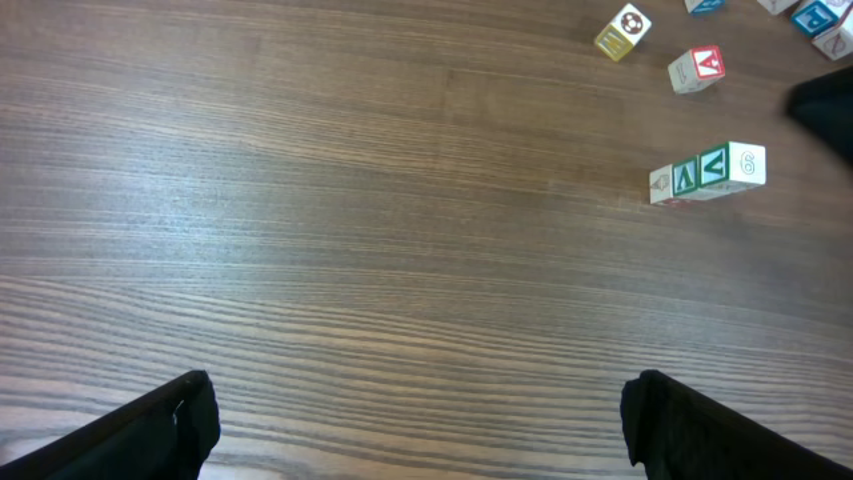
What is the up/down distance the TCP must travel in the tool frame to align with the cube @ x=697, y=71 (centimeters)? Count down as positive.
-3.9
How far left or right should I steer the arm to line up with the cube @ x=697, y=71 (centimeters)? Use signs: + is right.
24.5
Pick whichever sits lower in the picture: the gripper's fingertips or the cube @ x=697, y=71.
the gripper's fingertips
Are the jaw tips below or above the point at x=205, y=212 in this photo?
below
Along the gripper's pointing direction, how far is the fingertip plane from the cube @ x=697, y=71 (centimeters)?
34.8
